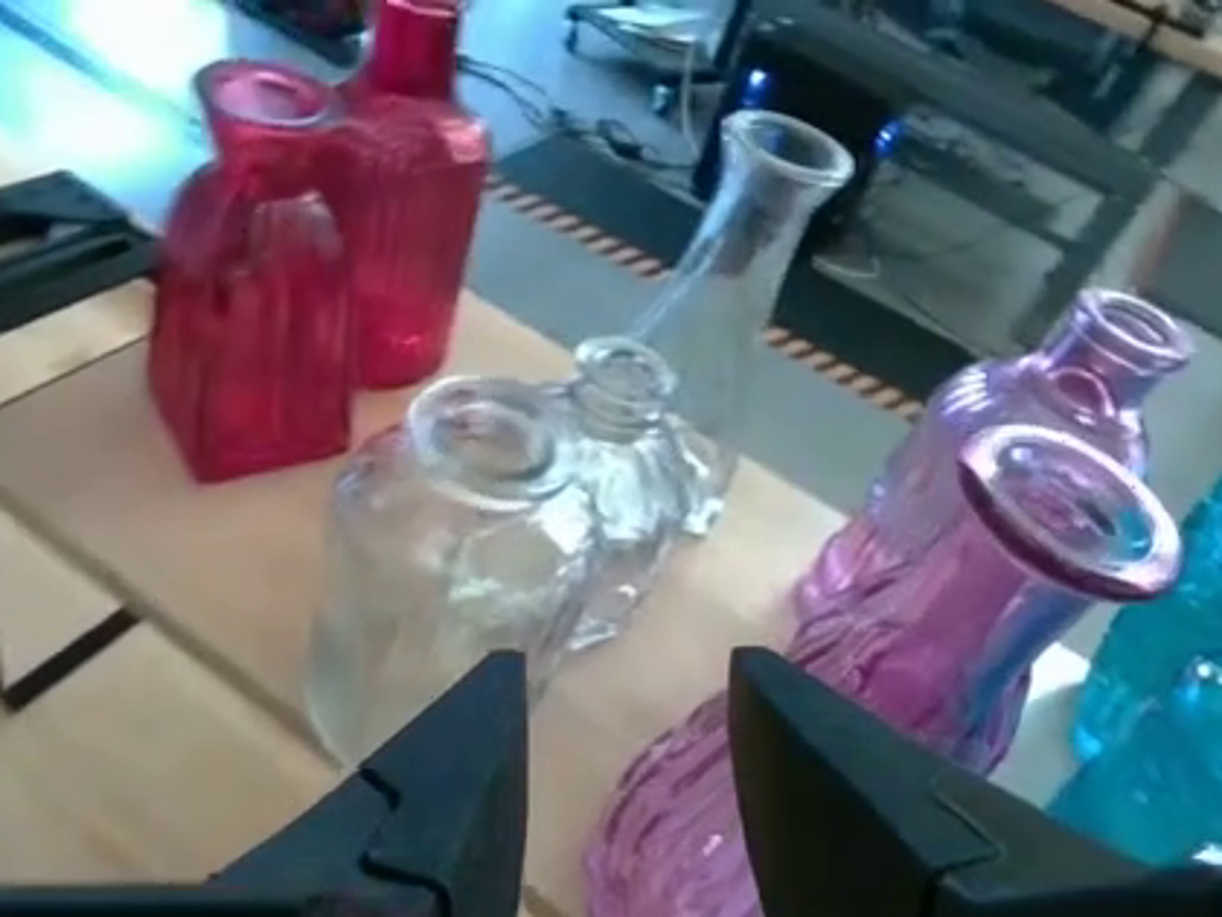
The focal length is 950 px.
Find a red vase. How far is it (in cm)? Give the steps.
Pixel: (251, 315)
Opposite edges: (251, 62), (251, 473)
Span in pixels = 473 - 62 = 411 px
True span: about 11.5 cm
Distance from the camera = focal length * true span / span in pixels = 950 * 11.5 / 411 = 26.6 cm
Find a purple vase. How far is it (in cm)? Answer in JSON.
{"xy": [1072, 388], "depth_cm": 23.8}
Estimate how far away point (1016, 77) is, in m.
3.186
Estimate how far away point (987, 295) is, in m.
2.867
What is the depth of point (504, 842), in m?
0.078
